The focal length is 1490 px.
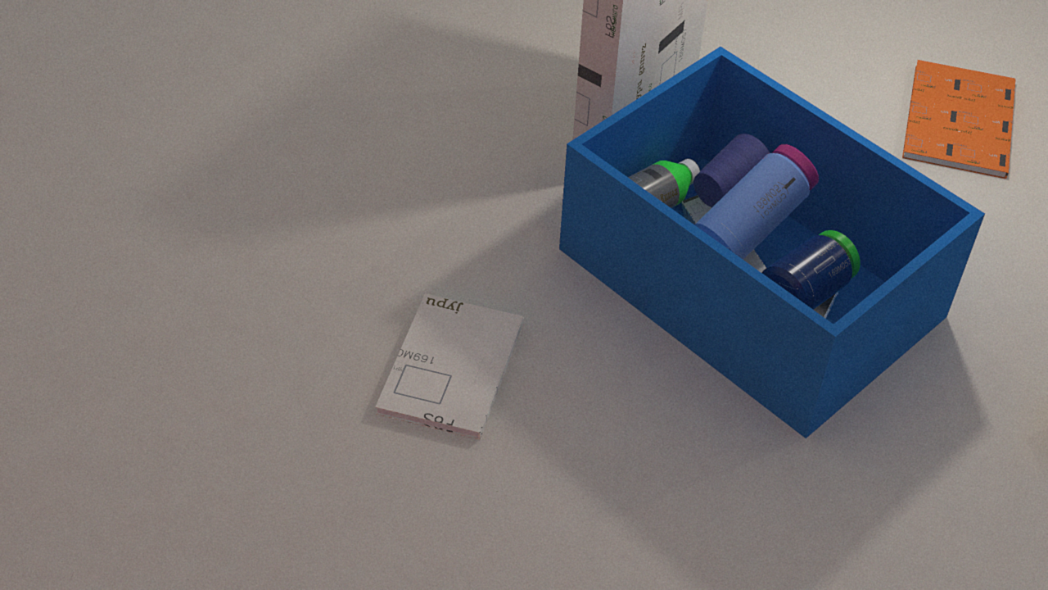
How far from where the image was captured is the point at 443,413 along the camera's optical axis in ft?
5.26

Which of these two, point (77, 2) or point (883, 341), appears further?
point (77, 2)

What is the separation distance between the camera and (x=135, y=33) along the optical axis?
2036 mm

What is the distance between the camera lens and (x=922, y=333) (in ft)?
5.59

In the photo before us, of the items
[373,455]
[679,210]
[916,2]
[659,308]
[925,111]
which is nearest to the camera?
[373,455]

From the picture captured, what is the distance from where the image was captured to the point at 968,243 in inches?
64.17

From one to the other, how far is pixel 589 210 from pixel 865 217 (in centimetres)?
32.5

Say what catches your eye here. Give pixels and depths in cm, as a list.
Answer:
- cup [729,168]: 173.2 cm

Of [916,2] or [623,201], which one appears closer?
[623,201]

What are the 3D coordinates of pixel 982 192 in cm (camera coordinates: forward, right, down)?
(188.0, 57.8, -12.8)

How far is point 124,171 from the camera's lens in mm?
1854

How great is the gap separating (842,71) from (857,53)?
0.05 m

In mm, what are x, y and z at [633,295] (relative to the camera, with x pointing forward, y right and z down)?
(1721, 126, 0)

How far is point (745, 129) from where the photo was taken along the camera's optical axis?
1814 millimetres

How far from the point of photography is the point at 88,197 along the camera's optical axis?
5.976ft

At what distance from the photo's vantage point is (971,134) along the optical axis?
193.6 centimetres

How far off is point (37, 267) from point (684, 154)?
2.587 ft

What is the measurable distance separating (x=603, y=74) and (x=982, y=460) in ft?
2.01
